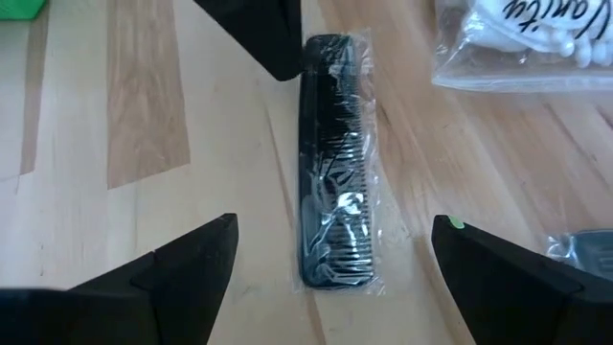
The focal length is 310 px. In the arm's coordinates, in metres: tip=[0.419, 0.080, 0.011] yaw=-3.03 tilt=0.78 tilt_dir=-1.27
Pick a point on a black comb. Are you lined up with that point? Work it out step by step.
Black comb: pixel (335, 250)
Spot straight below the gripper: (342, 238)
Gap right in the image: about -0.003 m
Gap up in the image: about -0.005 m
Image right, in the arm's axes = (cos(yaw), sin(yaw)) = (cos(-3.03), sin(-3.03)) = (-0.994, -0.111)
Image up, in the arm's axes = (-sin(yaw), cos(yaw)) = (0.111, -0.994)
Move = gap right * image right + gap up * image up = -0.003 * (-0.994, -0.111) + (-0.005) * (0.111, -0.994) = (0.002, 0.005) m
Goal = tip + move = (0.419, 0.080) + (0.002, 0.005) = (0.421, 0.085) m
Distance to move = sqrt(0.002^2 + 0.005^2) = 0.005 m
Lined up (within 0.02 m)? 0.005 < 0.02, so yes
